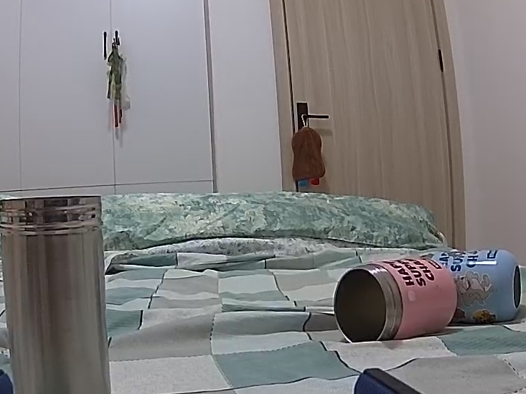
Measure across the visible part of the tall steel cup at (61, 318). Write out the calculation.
Actual span ≈ 6.0 cm
Edge pixels: (6, 322), (105, 316)
Span in the image = √((105 − 6)² + (322 − 316)²) = 99 px
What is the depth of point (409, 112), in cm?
239.8
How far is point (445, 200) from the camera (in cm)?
243.0
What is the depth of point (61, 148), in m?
2.365
